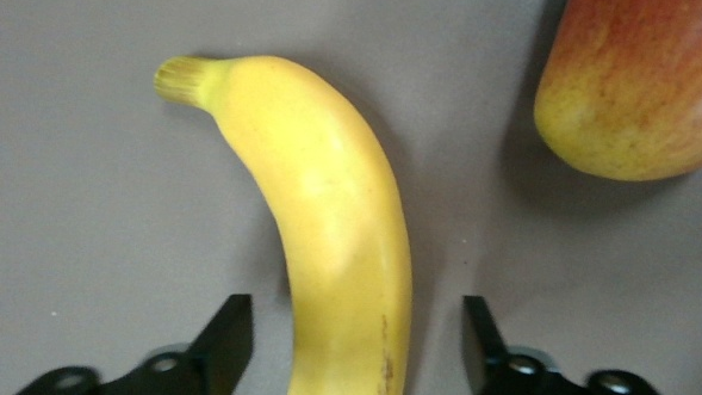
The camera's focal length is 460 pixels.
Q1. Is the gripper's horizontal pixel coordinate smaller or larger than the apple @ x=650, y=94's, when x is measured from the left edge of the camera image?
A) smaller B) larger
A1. A

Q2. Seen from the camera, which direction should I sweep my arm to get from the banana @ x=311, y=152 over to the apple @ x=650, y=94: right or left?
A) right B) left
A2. A

